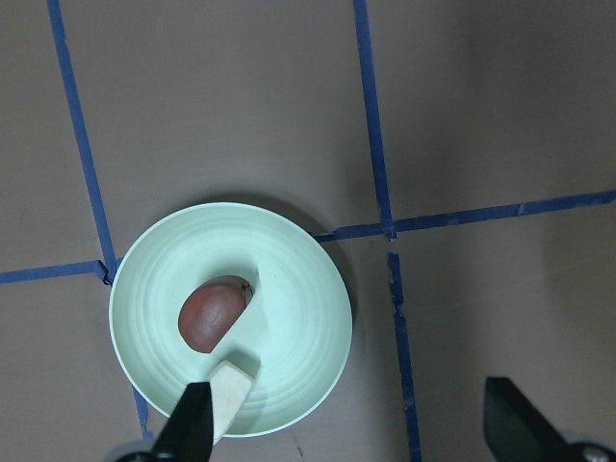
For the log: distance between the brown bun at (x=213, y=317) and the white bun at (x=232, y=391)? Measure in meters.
Around 0.077 m
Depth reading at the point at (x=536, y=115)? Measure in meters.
Around 0.367 m
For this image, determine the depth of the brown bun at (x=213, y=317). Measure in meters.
Around 0.354 m
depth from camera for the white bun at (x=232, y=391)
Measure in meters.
Around 0.386 m
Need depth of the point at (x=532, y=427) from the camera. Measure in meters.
Around 0.117 m
